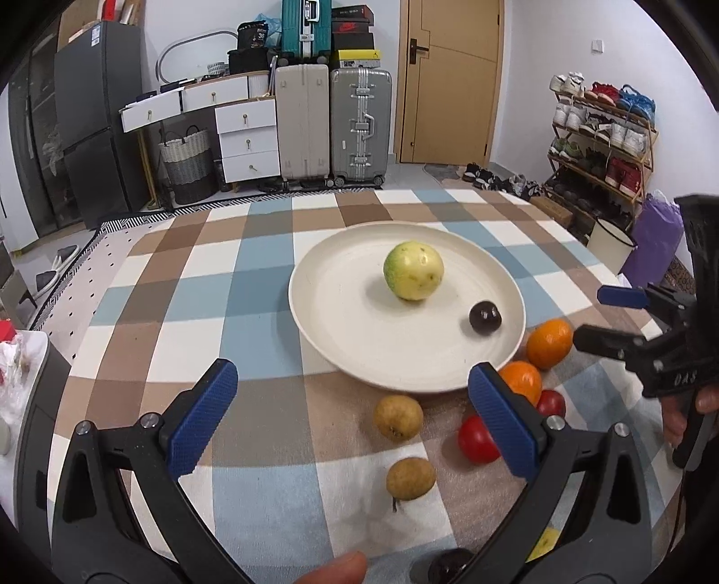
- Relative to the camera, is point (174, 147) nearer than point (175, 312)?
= no
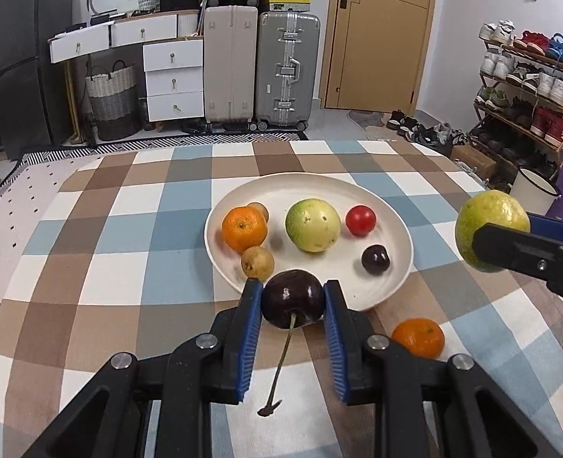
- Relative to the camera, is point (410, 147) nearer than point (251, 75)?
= yes
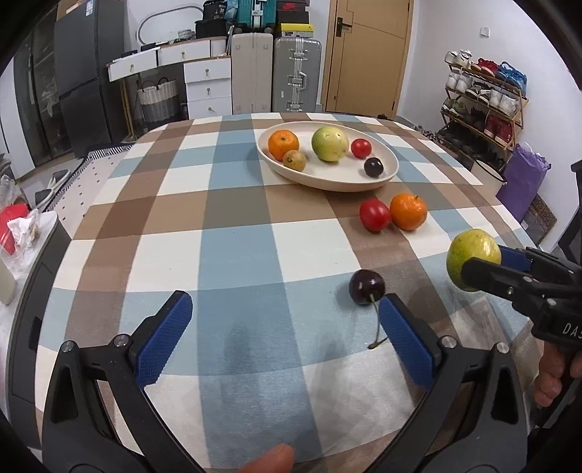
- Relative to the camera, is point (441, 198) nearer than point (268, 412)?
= no
